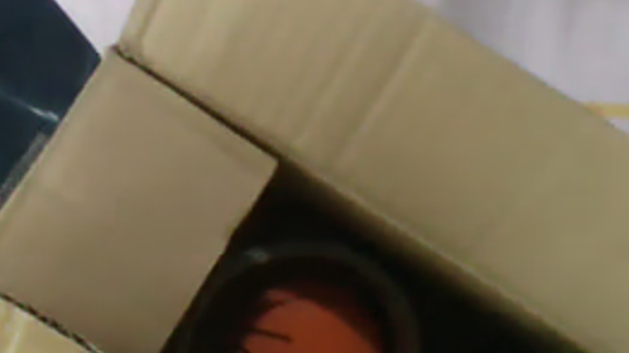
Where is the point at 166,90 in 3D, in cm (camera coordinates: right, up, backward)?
(-4.0, 2.3, -28.9)

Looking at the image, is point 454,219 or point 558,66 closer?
point 454,219

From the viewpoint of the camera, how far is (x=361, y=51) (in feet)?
0.907

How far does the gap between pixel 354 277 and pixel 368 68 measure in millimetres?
118

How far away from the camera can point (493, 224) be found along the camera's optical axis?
282 millimetres

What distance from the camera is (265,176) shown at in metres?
0.284

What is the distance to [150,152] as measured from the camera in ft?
0.942

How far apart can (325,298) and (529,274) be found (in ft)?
0.351

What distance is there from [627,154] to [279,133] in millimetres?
88

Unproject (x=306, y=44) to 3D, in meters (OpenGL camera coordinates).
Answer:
(-0.002, 0.034, -0.280)

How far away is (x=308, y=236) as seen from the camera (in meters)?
0.367

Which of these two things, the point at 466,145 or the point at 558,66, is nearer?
the point at 466,145

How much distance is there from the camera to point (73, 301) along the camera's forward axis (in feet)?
0.928

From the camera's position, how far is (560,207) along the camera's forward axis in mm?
276

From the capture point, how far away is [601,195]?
273 mm

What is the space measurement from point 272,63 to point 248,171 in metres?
0.029

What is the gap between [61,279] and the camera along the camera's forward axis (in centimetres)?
28.4

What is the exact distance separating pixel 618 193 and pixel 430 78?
54 millimetres

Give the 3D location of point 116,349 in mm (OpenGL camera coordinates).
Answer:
(-52, -45, -281)

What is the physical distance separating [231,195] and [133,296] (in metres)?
0.037
